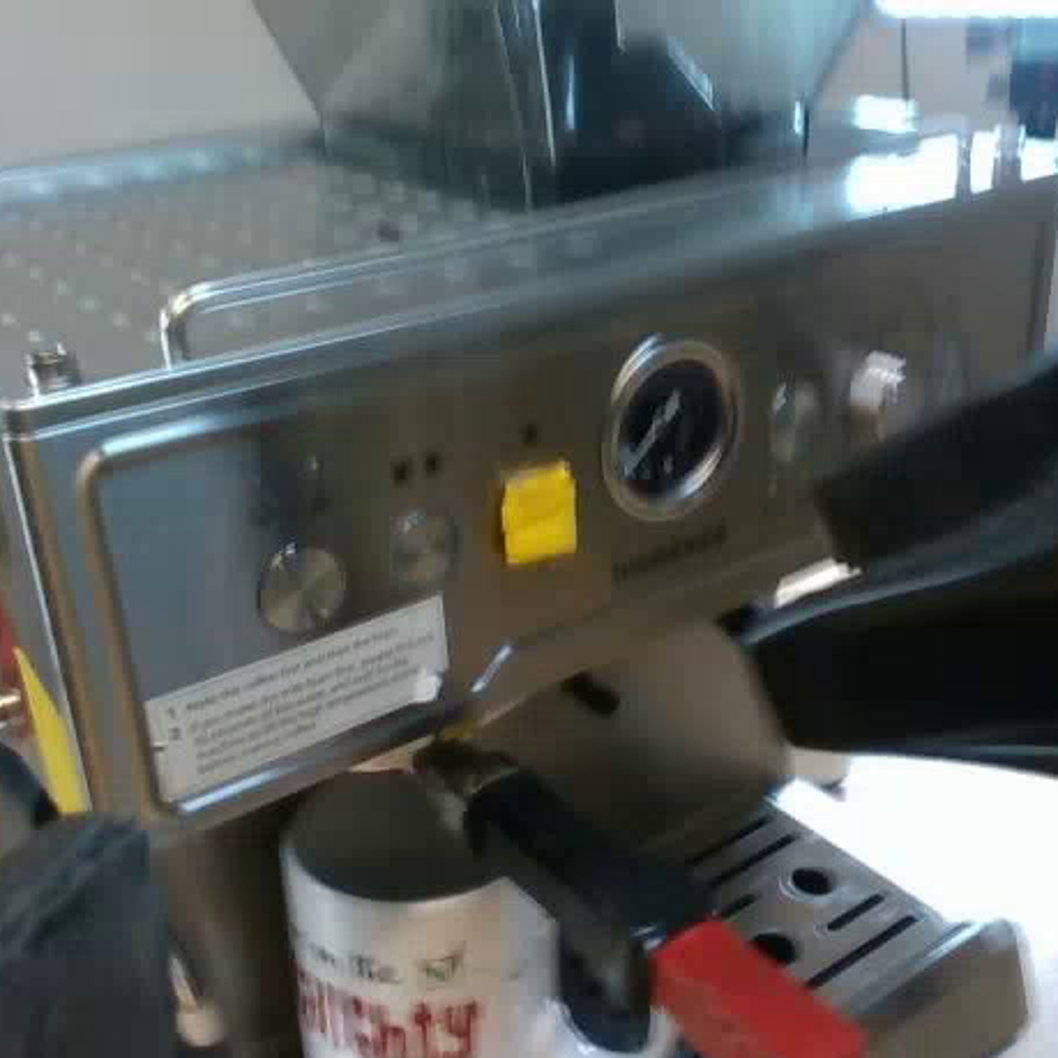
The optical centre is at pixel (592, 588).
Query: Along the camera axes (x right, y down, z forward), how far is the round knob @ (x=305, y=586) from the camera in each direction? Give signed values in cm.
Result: (-6.0, 0.0, 29.1)
